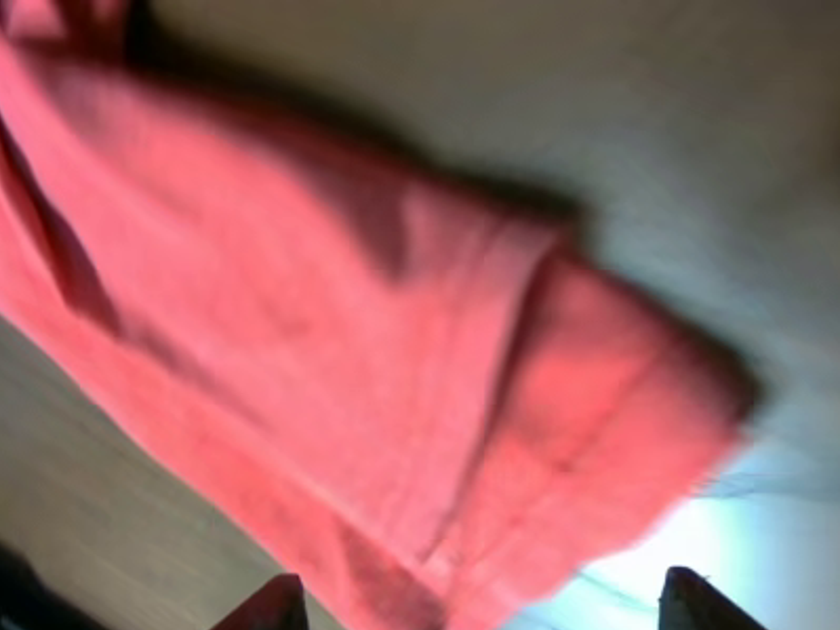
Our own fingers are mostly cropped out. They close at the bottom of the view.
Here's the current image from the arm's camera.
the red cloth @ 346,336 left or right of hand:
left
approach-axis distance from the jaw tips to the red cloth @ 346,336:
10 cm
